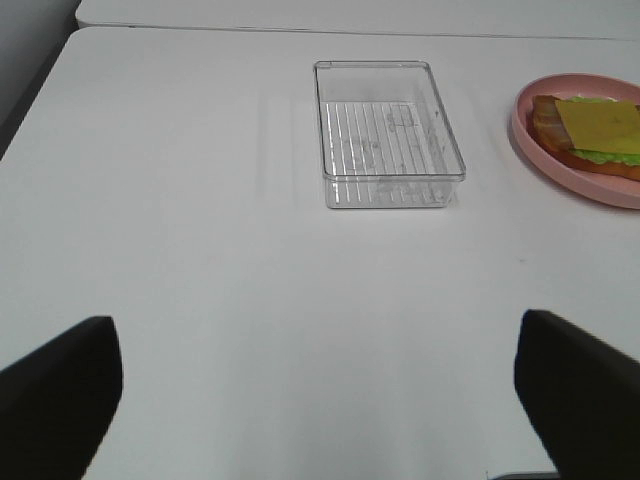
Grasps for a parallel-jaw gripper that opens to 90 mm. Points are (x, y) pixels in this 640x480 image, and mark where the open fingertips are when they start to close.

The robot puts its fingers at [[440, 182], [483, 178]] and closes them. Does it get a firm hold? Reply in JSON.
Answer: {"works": false, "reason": "off_balance"}

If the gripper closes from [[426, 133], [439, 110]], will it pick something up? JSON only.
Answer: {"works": false, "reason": "slips"}

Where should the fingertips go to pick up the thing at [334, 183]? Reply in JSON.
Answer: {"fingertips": [[413, 123], [452, 119]]}

